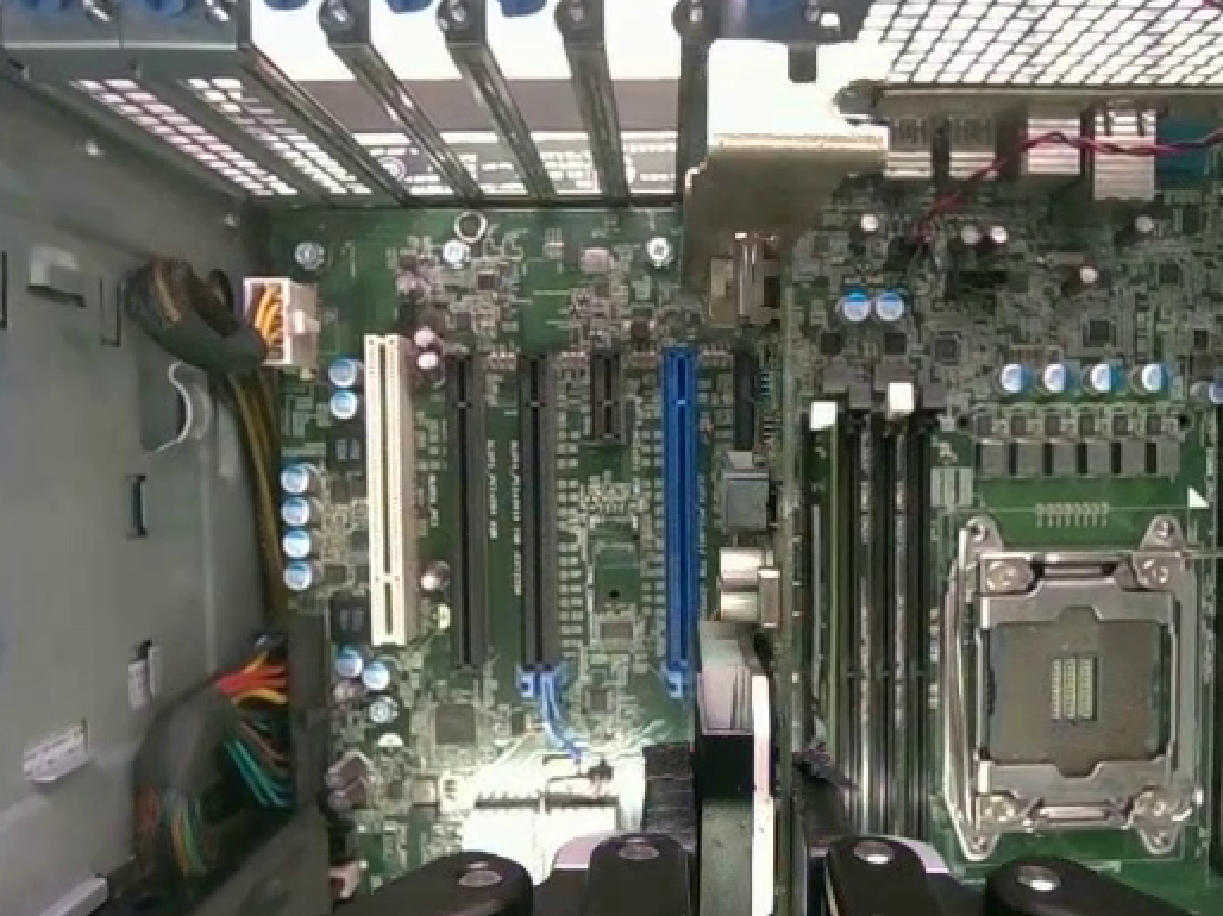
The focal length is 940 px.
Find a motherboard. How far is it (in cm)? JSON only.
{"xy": [1017, 462], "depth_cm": 26.9}
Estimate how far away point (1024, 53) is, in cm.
21.5
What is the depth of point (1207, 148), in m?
0.267
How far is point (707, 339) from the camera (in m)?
0.271
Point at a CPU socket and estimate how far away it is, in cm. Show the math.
Position in the image: (1069, 684)
Opposite edges: (1068, 551), (1073, 829)
Size in pixels = √((1073 - 1068)² + (829 - 551)²) = 278 px
Real size ≈ 8.3 cm
Depth = focal length · real size / size in pixels = 940 · 8.3 / 278 = 28.1 cm
